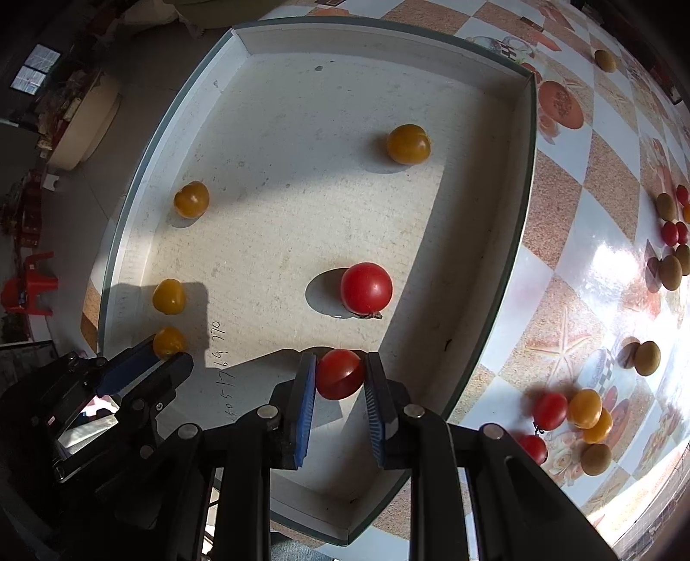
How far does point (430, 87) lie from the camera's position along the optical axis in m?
0.118

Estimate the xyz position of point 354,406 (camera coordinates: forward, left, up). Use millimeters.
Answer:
(129, -8, -58)

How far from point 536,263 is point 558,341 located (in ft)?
0.154

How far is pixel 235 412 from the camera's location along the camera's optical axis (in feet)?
0.464

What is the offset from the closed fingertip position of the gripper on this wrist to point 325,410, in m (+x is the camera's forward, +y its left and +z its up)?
(0.002, 0.008, -0.025)

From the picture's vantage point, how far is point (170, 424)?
14.8 cm

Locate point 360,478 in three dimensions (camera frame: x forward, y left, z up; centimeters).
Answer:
(13.0, -1.3, -10.9)

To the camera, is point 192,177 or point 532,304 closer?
point 532,304

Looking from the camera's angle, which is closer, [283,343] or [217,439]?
[217,439]

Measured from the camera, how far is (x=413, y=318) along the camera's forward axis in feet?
0.404

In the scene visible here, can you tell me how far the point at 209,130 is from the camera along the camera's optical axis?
0.145 meters

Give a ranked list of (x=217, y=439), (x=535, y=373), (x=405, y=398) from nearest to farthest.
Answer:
1. (x=217, y=439)
2. (x=405, y=398)
3. (x=535, y=373)

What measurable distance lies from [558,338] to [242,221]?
191 mm

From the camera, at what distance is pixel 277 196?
0.439 ft

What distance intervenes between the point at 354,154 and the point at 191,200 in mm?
94

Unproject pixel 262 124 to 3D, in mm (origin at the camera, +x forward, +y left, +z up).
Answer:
(136, 47, 106)

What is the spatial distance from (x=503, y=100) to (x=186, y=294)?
0.769 feet

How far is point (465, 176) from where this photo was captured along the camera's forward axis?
0.117m

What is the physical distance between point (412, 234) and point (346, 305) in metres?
0.048

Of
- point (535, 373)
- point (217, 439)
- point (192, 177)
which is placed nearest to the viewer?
point (217, 439)

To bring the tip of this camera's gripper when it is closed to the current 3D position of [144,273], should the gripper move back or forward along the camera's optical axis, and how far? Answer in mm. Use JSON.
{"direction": "forward", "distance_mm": 28}

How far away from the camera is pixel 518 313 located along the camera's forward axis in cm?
11.5

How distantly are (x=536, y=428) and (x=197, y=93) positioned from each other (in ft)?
0.990

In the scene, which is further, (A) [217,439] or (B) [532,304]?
(B) [532,304]

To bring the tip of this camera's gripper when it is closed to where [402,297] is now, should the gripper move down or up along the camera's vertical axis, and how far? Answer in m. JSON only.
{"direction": "up", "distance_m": 0.035}

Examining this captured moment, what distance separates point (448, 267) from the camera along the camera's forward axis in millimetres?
120

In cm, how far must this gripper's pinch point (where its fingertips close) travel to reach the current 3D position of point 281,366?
3.2
